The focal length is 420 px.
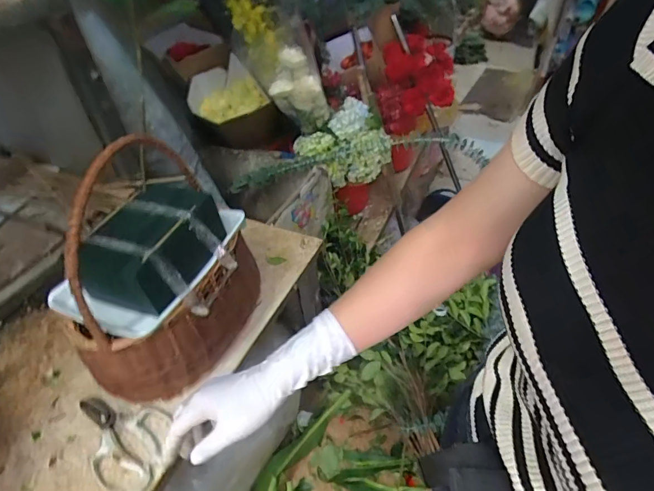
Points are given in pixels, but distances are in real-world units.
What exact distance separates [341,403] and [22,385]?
0.600 m

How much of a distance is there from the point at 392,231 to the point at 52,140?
3.776 feet

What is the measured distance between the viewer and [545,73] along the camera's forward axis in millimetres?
2317

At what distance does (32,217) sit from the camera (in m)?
0.962

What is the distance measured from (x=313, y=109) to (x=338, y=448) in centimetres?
83.0

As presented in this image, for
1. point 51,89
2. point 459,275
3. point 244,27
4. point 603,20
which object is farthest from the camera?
point 244,27

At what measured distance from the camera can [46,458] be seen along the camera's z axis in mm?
553

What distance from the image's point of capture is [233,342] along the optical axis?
2.088 feet

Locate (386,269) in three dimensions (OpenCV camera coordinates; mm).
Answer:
(62, 25, 425)

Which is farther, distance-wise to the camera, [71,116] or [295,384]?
[71,116]

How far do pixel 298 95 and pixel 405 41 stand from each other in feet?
1.645

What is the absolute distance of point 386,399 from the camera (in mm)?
917

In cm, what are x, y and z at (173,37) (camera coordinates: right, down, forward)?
(-47.2, -64.2, 132.0)

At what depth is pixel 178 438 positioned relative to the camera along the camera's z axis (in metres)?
0.437

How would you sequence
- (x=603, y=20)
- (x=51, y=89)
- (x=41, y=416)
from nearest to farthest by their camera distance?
(x=603, y=20) → (x=41, y=416) → (x=51, y=89)

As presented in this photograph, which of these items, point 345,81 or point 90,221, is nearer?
point 90,221

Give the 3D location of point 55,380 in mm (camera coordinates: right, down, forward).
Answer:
(-403, 201, 645)

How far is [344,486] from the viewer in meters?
0.853

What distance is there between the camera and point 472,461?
11.11 inches

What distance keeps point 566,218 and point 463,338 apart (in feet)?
2.759

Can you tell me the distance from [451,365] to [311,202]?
0.529 m

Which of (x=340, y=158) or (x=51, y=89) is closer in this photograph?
(x=51, y=89)

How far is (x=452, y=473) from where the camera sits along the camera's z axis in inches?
10.90
